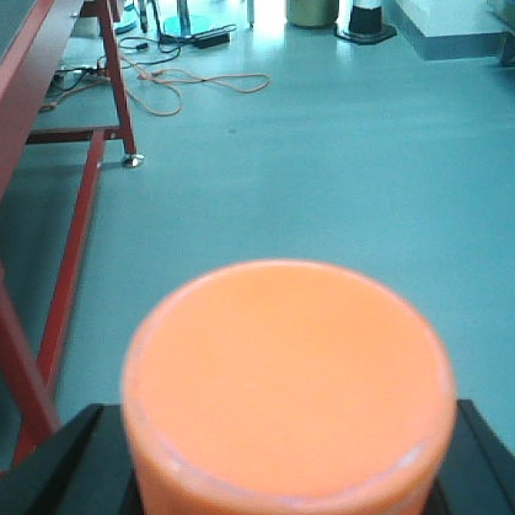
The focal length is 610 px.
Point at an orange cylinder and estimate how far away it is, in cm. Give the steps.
Pixel: (291, 395)
Edges: (125, 425), (452, 425)
Span in pixels = 452 - 125 = 327 px
Physical span ~ 4.4 cm
Depth = focal length * physical span / span in pixels = 610 * 4.4 / 327 = 8.2 cm
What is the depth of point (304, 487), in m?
0.076
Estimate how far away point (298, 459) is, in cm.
7.9
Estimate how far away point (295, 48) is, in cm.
288.4
